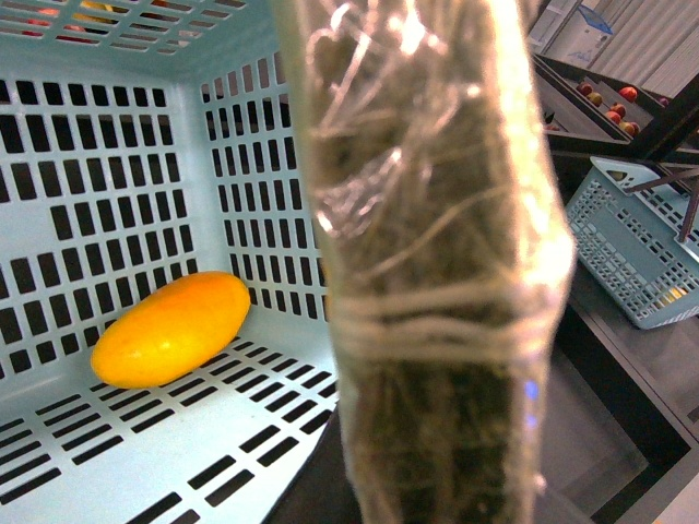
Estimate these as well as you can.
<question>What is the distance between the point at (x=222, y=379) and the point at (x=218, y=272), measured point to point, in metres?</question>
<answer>0.088 m</answer>
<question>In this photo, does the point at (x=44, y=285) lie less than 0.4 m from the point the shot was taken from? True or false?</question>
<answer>true</answer>
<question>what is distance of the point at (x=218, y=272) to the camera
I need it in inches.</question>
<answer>13.4 in</answer>
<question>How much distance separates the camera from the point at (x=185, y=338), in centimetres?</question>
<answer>28.6 cm</answer>
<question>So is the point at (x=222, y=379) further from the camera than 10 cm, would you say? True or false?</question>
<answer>true</answer>
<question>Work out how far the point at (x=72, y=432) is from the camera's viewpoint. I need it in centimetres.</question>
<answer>24.4 cm</answer>
